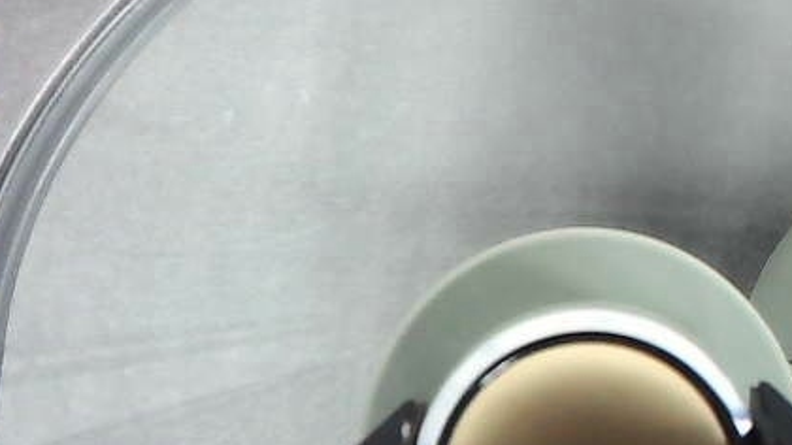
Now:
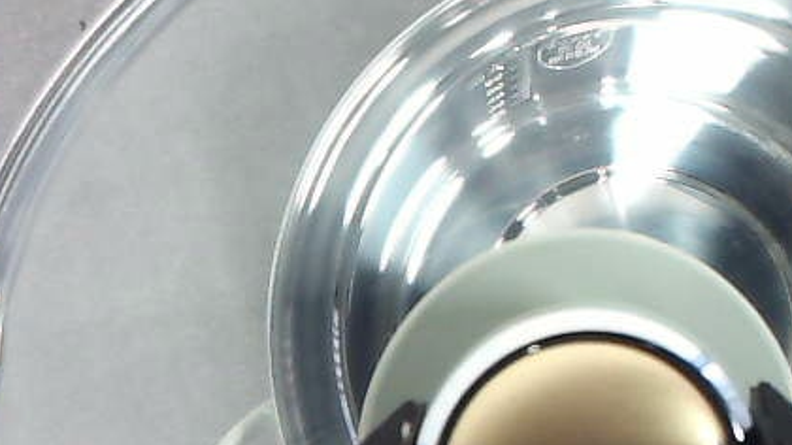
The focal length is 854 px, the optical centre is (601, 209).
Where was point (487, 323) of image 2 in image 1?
moved
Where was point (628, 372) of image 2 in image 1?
moved
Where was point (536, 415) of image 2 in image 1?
moved
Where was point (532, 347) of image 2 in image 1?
moved
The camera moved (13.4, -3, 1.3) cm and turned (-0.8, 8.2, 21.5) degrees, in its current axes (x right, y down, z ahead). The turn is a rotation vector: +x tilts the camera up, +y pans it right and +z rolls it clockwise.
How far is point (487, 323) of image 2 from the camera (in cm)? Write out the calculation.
Same point in image 1: it moved, so can't triangulate
Depth by eye ≈ 12.6 cm
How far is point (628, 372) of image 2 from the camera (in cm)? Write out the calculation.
Same point in image 1: it moved, so can't triangulate
Depth by eye ≈ 10.7 cm
